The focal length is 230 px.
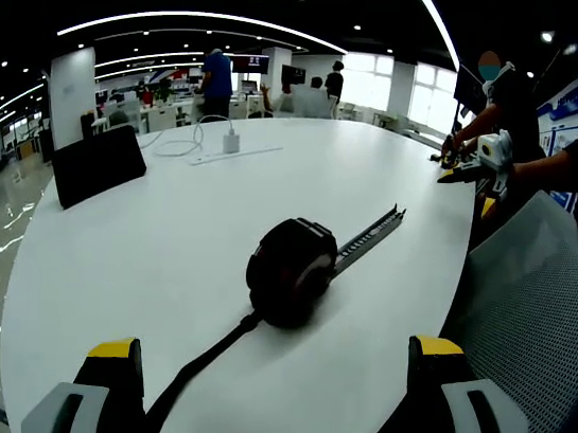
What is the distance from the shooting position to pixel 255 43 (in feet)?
16.503

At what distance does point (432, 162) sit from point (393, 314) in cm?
103.9

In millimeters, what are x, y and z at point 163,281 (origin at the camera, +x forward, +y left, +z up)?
(216, 139, -70)

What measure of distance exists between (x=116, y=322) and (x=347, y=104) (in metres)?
6.473

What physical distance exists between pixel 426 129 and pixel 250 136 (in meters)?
5.203

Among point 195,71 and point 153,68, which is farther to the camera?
point 195,71

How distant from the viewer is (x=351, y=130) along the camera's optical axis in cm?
126.4

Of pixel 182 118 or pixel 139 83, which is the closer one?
pixel 182 118

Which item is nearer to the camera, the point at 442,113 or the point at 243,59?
the point at 243,59

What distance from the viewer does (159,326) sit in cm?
16.9

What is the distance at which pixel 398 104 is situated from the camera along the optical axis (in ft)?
15.228

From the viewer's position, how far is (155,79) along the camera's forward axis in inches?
183.58

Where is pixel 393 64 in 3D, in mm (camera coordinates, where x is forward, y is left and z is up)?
(4290, -2648, 3903)

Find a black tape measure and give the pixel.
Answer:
[293,270]

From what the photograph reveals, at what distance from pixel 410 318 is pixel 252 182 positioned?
36.8 cm

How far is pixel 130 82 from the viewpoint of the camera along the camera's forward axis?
4.259 metres

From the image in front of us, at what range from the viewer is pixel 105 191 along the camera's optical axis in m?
0.377

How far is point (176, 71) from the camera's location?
484.0 cm
